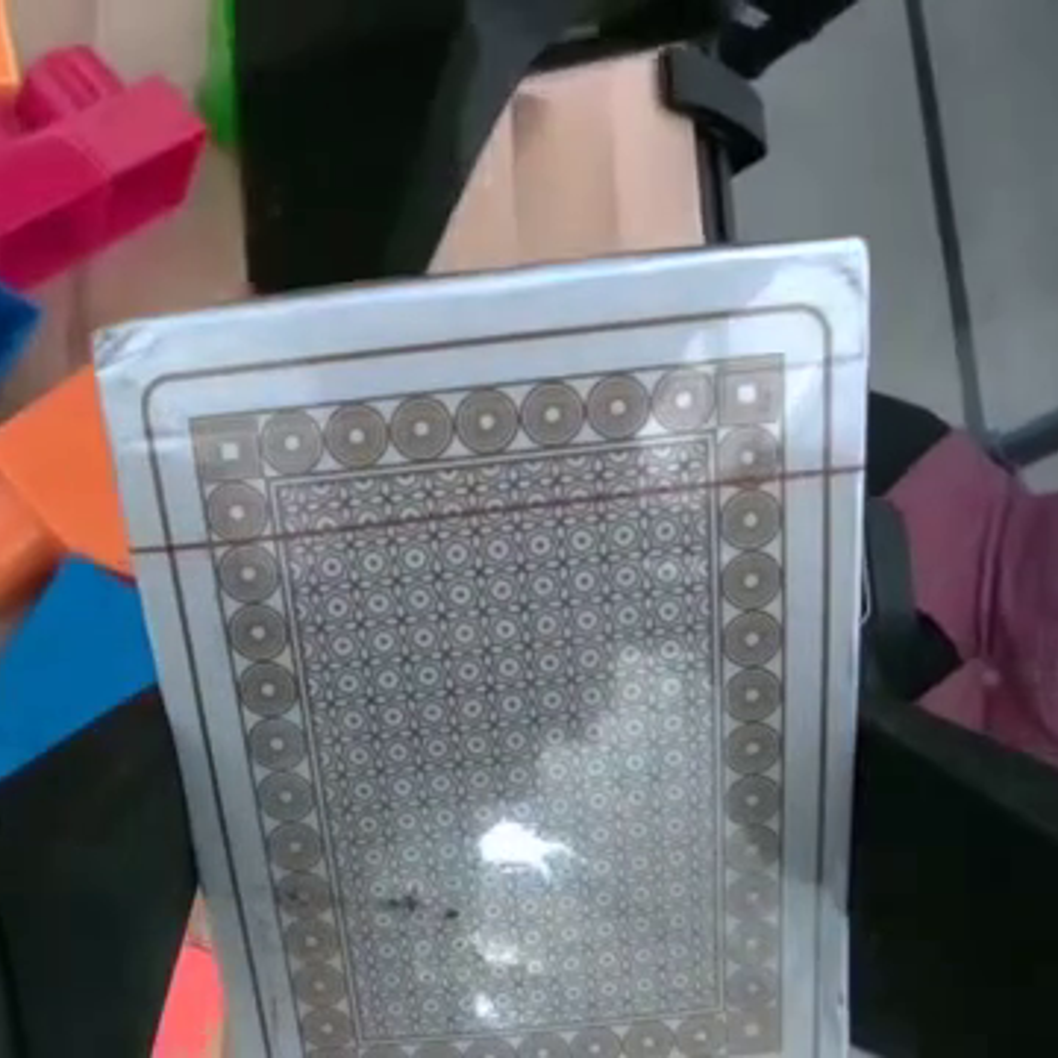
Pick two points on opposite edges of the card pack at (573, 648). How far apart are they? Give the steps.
Physical size ≈ 6.0 cm
Opposite edges: (154, 648), (856, 648)
Size in pixels = 856 - 154 = 702 px
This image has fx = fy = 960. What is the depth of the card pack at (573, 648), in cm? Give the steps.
Distance from the camera = focal length · physical size / size in pixels = 960 · 6.0 / 702 = 8.2 cm
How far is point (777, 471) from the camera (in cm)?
7.7
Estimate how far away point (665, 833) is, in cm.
8.7
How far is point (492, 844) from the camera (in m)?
0.088
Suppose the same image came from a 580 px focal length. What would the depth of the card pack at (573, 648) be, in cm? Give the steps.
Distance from the camera = focal length · physical size / size in pixels = 580 · 6.0 / 702 = 5.0 cm
